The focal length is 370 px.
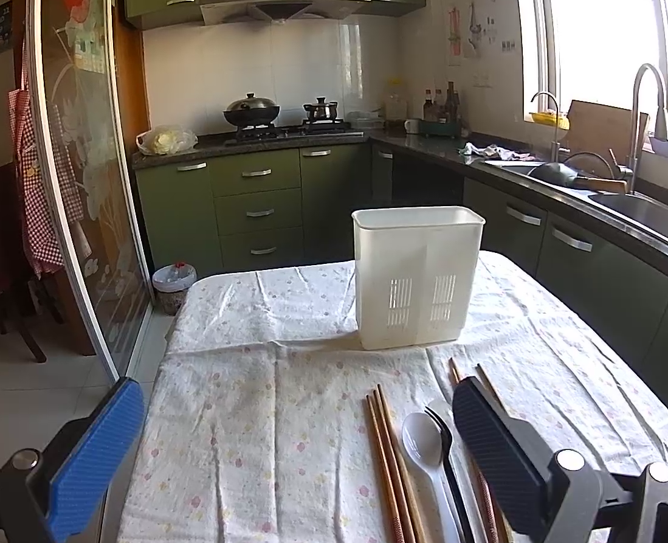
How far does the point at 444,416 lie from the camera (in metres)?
0.35

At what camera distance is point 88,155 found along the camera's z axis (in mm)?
1177

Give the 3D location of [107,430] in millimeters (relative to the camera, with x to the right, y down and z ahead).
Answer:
(-57, 41, 77)

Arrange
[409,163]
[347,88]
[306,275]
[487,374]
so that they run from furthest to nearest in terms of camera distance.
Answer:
[347,88], [409,163], [306,275], [487,374]

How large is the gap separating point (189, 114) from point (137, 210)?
2.577ft

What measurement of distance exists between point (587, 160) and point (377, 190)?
1.18 m

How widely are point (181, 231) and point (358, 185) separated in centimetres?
102.4

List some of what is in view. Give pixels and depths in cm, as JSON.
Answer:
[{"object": "white utensil holder", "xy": [416, 278], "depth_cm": 41.3}, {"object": "white spoon", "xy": [425, 463], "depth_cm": 29.9}]

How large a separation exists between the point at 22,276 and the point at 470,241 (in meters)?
1.84

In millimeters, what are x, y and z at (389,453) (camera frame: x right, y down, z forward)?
(54, 166, 312)

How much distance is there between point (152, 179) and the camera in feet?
5.77

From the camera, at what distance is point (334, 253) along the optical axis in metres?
2.26

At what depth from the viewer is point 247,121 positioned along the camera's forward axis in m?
1.96

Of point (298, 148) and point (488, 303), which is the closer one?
point (488, 303)

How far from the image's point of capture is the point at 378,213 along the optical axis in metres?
0.44

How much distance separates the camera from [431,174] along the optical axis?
1421 millimetres

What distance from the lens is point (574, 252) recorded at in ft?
2.52

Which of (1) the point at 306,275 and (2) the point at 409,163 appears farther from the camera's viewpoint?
(2) the point at 409,163
